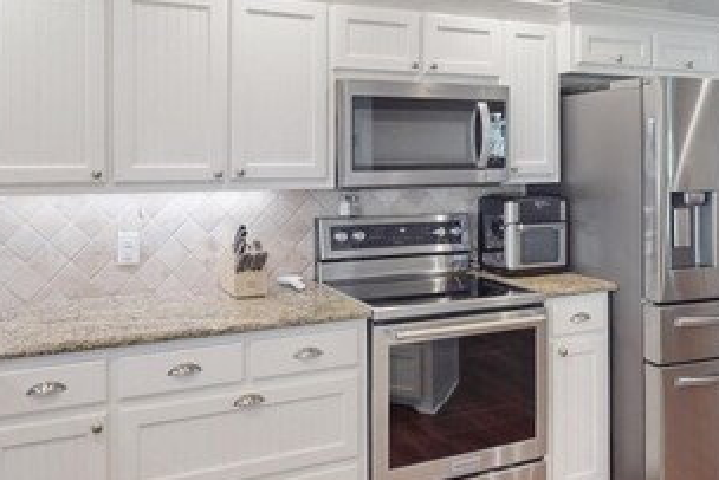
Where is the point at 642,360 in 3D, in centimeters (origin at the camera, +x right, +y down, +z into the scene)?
(119, 49, 292)

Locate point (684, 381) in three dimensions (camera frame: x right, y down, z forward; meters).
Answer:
(1.35, 0.58, 2.90)

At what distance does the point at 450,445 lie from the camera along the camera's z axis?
8.93 feet

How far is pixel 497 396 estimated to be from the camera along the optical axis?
278cm

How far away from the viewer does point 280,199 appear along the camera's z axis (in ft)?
9.88

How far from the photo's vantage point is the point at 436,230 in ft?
10.6

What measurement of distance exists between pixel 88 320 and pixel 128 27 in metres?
1.03

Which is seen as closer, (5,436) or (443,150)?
(5,436)

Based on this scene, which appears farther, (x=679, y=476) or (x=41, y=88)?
(x=679, y=476)

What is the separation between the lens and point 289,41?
270 centimetres

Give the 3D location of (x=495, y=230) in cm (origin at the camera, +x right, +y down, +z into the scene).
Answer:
(64, -5, 321)

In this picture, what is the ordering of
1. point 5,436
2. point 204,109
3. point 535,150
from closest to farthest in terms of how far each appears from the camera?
point 5,436
point 204,109
point 535,150

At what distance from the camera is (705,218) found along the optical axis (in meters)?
2.87

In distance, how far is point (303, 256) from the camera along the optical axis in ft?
10.1

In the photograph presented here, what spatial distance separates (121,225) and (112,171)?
346 mm

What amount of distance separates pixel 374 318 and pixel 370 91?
91 centimetres

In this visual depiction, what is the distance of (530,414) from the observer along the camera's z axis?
2.85 m

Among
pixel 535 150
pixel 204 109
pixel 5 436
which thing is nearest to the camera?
pixel 5 436

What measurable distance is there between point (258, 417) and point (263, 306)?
1.29 feet

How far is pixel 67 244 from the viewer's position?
2738 millimetres

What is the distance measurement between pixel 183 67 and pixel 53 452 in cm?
134

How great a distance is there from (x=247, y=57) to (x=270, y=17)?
0.19 metres

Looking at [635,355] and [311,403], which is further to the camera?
[635,355]
